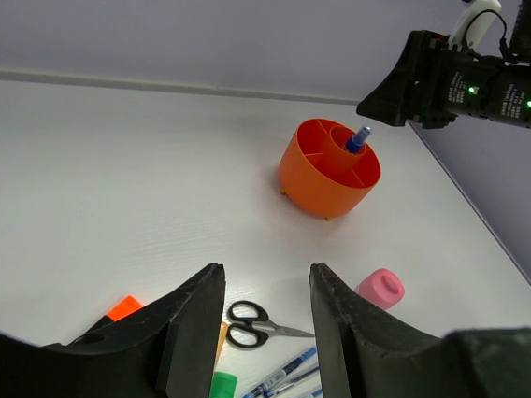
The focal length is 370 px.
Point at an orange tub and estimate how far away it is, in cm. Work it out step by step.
Pixel: (326, 179)
Opposite edges: (292, 139), (361, 199)
Apparent size = √((361 - 292)² + (199 - 139)²) = 91 px
True size ≈ 13.9 cm
Depth = focal length × true size / apparent size = 370 × 13.9 / 91 = 56.5 cm
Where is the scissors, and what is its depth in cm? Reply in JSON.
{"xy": [243, 324], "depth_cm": 44.1}
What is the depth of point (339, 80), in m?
0.829
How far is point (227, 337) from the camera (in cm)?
42.3
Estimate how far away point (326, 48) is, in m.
0.740
